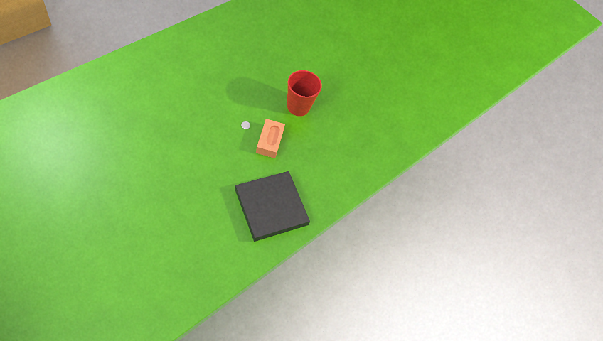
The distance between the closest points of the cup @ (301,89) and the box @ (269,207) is 16 cm.
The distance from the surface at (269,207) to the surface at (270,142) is 16 cm.
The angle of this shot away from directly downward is 31 degrees.
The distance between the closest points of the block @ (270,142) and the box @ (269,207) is 5 cm.
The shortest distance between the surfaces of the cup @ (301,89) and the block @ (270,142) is 5 cm.
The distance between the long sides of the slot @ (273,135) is 2 cm.
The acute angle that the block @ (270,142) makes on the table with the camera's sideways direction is 77 degrees.
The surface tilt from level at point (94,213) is 0 degrees.
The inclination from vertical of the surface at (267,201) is 90 degrees.
